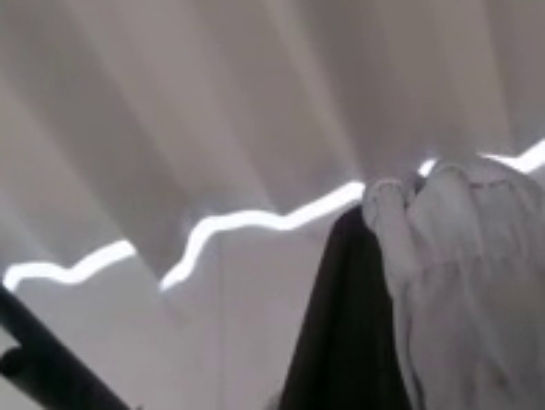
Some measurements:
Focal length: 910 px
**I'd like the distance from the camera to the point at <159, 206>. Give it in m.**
~1.516 m.

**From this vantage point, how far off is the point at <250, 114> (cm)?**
~137.6 cm.

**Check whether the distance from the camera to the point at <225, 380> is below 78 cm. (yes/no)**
No.

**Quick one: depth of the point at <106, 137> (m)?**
~1.388 m.

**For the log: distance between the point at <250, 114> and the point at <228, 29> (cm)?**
~16.9 cm.

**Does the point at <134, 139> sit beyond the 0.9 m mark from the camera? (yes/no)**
Yes.

